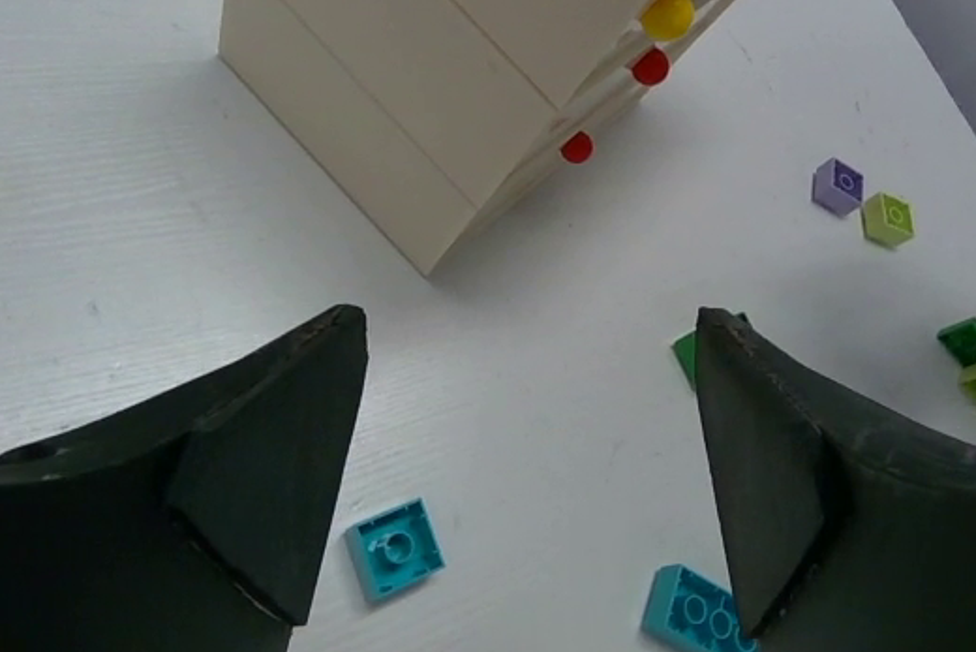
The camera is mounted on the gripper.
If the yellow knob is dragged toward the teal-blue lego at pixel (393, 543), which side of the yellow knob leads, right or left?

Left

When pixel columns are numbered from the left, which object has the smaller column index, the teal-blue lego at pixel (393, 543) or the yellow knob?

The teal-blue lego

